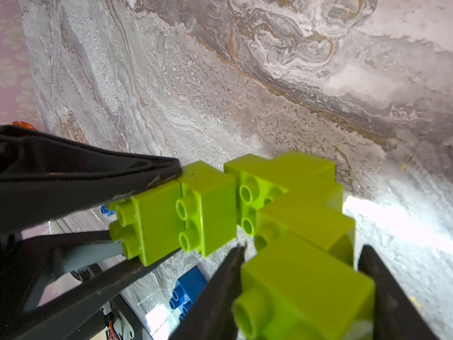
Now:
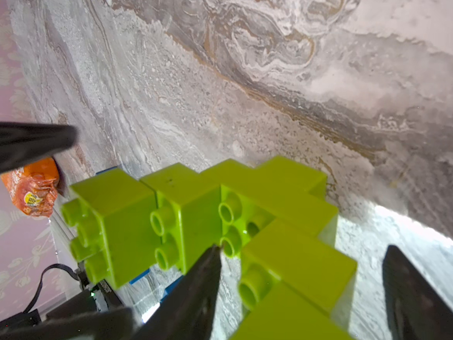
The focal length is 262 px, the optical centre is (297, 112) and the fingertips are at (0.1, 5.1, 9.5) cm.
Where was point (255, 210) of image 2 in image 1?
[271, 189]
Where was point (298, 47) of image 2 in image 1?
[318, 47]
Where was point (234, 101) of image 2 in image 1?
[255, 96]
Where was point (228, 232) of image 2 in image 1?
[248, 213]
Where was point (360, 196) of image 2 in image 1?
[372, 180]
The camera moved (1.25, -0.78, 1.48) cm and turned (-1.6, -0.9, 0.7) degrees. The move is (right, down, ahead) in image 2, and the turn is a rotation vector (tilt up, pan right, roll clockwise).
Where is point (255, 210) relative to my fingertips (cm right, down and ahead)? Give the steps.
Same point in image 1: (271, 189)
Lens distortion: small
With the camera's turn undone = (271, 189) rotated by (1.6, 0.9, -0.7) degrees = (276, 181)
Parallax in y = 181 - 210 = -29 px
Pixels from centre = 181 - 112 = 69 px
Depth = (focal length · move down - pixels from centre · move ahead) / parallax = (262 · (-0.78) - 69 · 1.48) / (-29) = (-204.36 - 102.12) / (-29) = -306.48 / (-29) = 10.6 cm
Right of the camera ≈ -1.7 cm
Down from the camera ≈ 3.7 cm
From the fingertips = (right, down, depth) - fingertips = (-1.7, 3.7, 10.6) - (0.1, 5.1, 9.5) = (-1.8, -1.4, 1.1) cm
Would the fingertips close on that exact spot? no
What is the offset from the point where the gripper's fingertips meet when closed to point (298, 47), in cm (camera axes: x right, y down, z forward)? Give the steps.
Same point in image 1: (318, 47)
Lens distortion: small
With the camera's turn undone = (318, 47) rotated by (1.6, 0.9, -0.7) degrees = (321, 39)
Parallax in x = 321 - 298 = 23 px
Pixels from centre = 321 - 297 = 24 px
Depth = (focal length · move right - pixels from centre · move ahead) / parallax = (262 · 1.25 - 24 · 1.48) / 23 = (327.5 - 35.52) / 23 = 291.98 / 23 = 12.7 cm
Right of the camera ≈ 0.0 cm
Down from the camera ≈ -2.9 cm
From the fingertips = (right, down, depth) - fingertips = (0.0, -2.9, 12.7) - (0.1, 5.1, 9.5) = (-0.1, -8.0, 3.2) cm
Would the fingertips close on that exact spot? no
